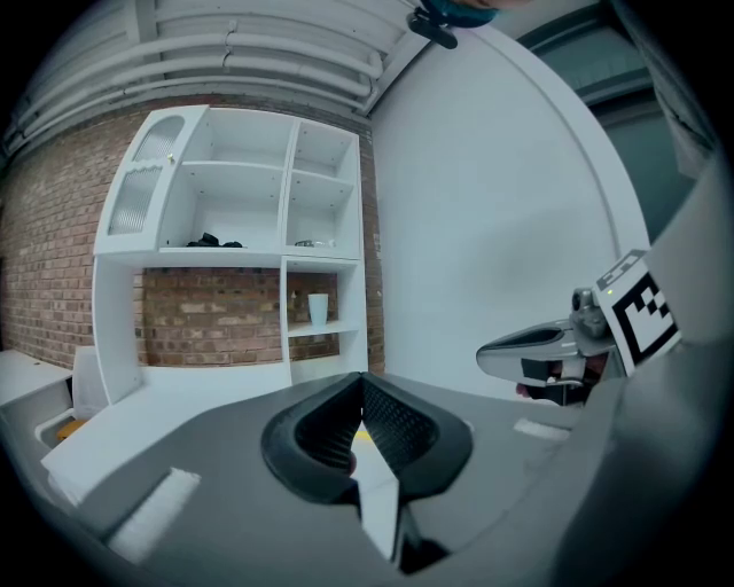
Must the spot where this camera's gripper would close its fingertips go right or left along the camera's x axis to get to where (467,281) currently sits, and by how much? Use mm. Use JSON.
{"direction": "right", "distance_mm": 410}

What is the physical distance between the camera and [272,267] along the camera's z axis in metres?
0.720

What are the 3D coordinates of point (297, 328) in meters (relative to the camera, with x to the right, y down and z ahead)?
(-0.257, 0.132, 0.615)

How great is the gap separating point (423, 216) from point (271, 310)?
0.906m

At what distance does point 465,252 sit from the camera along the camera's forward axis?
2.174 feet

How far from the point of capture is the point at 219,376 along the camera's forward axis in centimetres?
56.7

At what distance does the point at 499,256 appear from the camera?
54.6 cm

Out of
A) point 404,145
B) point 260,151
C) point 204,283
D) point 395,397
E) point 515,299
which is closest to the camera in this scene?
point 395,397

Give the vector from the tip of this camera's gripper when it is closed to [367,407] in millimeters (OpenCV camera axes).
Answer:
(-7, 19, -13)

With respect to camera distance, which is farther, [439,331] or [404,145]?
[404,145]

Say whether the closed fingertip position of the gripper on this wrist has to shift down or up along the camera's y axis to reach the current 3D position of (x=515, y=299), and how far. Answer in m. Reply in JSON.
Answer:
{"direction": "up", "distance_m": 0.030}

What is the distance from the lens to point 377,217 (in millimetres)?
1151

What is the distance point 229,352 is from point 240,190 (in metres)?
0.736

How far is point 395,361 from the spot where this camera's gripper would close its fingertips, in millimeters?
1001

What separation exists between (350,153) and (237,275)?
814 mm

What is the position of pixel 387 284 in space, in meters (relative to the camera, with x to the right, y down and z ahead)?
(0.130, -0.052, 1.085)

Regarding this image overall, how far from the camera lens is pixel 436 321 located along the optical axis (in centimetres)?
78.8

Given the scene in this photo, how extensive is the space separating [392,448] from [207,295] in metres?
0.937

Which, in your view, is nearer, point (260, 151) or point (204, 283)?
point (204, 283)

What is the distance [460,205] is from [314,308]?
76.4 centimetres

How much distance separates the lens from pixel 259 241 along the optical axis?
702 mm

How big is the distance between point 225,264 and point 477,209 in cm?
104.7

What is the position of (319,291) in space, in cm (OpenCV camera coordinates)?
(-25.1, -0.7, 90.6)

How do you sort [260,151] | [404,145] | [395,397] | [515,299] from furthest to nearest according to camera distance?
[404,145] > [260,151] > [515,299] > [395,397]

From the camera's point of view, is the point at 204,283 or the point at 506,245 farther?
the point at 204,283

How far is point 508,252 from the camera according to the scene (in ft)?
1.690

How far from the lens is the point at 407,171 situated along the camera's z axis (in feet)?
2.969
